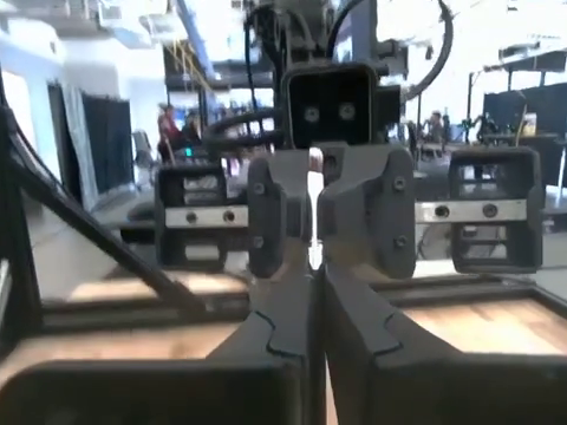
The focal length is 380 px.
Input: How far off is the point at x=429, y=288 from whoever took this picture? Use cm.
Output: 58.9 centimetres.
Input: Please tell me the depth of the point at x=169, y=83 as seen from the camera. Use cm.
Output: 460.1 centimetres.
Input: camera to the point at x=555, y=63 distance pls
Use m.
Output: 4.318 metres.
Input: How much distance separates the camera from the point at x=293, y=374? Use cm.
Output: 3.5 centimetres.
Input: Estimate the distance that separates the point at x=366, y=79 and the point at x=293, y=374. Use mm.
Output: 187 millimetres.
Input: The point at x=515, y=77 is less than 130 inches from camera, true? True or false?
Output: False.
